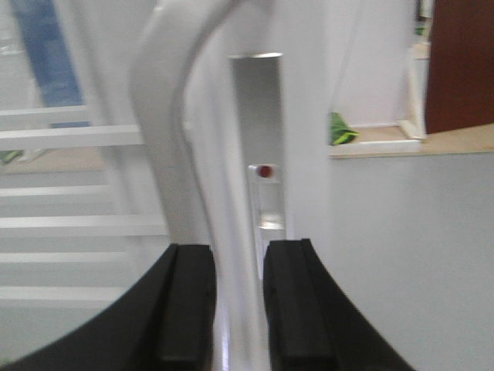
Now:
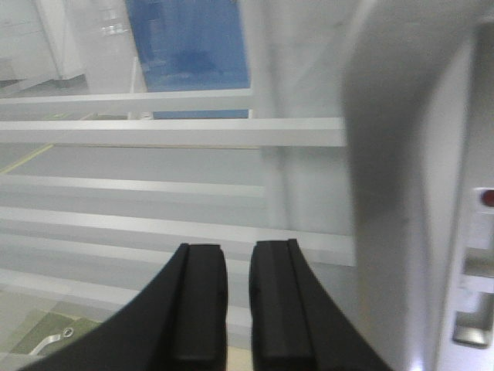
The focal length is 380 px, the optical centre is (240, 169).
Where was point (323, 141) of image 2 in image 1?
[140, 141]
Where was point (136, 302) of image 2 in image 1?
on the gripper
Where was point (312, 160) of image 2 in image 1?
[137, 156]
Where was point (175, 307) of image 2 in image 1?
on the gripper
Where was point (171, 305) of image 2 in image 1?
on the gripper
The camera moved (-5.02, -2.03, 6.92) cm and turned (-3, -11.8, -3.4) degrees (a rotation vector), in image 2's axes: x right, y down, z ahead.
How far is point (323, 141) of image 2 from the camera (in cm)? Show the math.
In image 1: (140, 141)
Lens distortion: small
Corrected for the turn = (140, 141) rotated by (3, 11.8, 3.4) degrees = (222, 119)
Disparity in x = 222 - 323 = -101 px
Pixels from centre = 222 - 240 = -18 px
Depth = (focal length * move right - pixels from centre * move ahead) / disparity = (380 * (-5.02) - (-18) * 6.92) / (-101) = (-1907.6 - (-124.56)) / (-101) = -1783.04 / (-101) = 17.7 cm
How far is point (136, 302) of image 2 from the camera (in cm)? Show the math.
In image 1: it moves with the camera, so can't triangulate
Depth: about 8.3 cm
